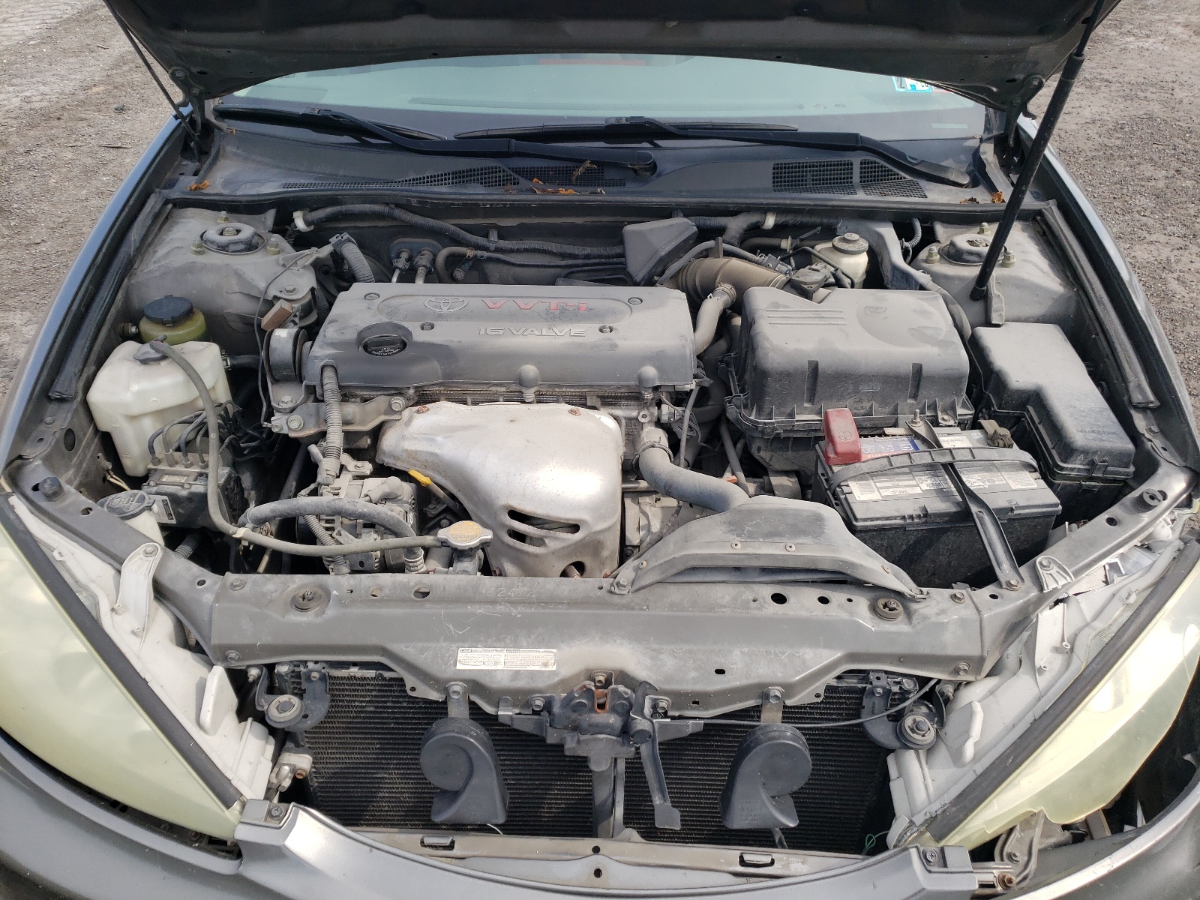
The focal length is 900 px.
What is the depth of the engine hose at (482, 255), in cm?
145.4
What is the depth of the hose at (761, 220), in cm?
152.1
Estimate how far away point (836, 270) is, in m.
1.379
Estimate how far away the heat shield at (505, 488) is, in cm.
119.7
